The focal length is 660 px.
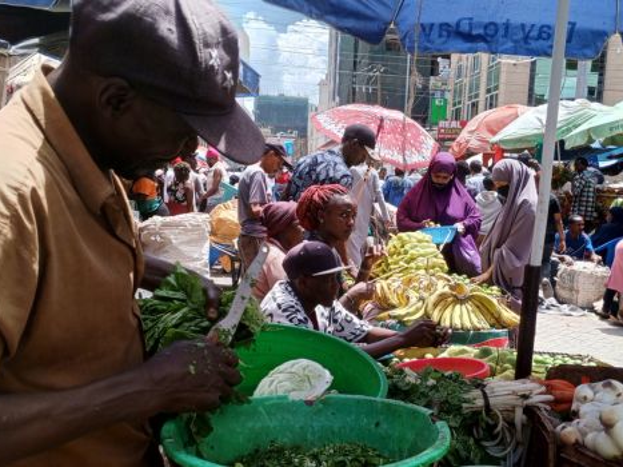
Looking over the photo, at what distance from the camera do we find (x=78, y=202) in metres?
1.16

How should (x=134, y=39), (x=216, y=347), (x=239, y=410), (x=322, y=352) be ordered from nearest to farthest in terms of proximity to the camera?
(x=134, y=39)
(x=216, y=347)
(x=239, y=410)
(x=322, y=352)

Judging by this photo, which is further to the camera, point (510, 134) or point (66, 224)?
point (510, 134)

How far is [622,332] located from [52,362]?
9.03 meters

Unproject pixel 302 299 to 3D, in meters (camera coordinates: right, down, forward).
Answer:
(-0.05, 0.36, 3.58)

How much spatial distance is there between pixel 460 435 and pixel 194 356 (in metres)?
1.42

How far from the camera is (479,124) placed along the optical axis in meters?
20.2

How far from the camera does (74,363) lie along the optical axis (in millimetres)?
1187

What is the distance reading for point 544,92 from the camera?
135ft

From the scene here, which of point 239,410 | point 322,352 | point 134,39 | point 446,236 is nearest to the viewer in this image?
point 134,39

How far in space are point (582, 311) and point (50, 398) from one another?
10172mm

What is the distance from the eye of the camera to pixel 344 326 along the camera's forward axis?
386 centimetres

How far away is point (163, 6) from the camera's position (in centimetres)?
113

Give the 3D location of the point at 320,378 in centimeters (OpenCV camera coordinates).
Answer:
(3, 46, 211)

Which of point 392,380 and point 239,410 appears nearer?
point 239,410

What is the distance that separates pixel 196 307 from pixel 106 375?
45 cm

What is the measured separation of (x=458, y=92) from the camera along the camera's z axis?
200 feet

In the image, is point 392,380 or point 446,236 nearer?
point 392,380

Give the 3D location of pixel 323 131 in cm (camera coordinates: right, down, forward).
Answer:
(22, -188, 1224)

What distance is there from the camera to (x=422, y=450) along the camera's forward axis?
1647mm

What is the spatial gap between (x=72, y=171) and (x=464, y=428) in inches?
71.3

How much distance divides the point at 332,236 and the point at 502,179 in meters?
2.79

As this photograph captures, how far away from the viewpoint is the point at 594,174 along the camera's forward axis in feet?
51.0
